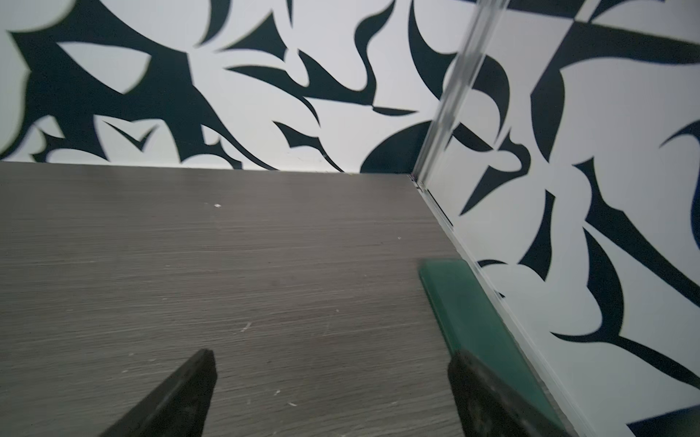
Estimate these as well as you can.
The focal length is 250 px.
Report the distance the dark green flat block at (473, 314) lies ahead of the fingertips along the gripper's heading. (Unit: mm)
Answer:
around 154mm
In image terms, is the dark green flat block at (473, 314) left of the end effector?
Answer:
no
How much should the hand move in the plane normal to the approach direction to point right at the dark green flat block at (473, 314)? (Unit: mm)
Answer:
right by 172mm and down by 141mm
